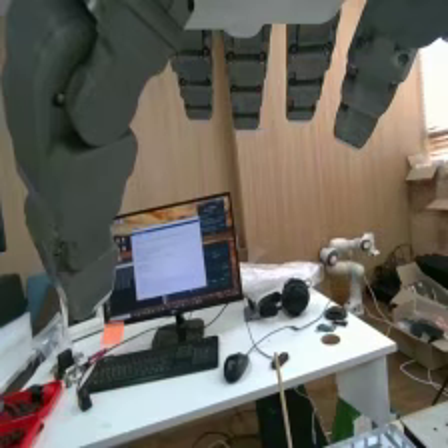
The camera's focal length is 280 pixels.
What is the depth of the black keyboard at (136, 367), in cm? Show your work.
Physical size ≈ 42.2 cm
Edges: (89, 377), (216, 351)
Size in pixels = √((216 - 89)² + (377 - 351)²) = 130 px
Distance = focal length × physical size / size in pixels = 280 × 42.2 / 130 = 90.9 cm
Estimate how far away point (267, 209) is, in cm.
262.5
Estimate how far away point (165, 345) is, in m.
1.003
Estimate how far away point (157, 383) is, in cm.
82.9
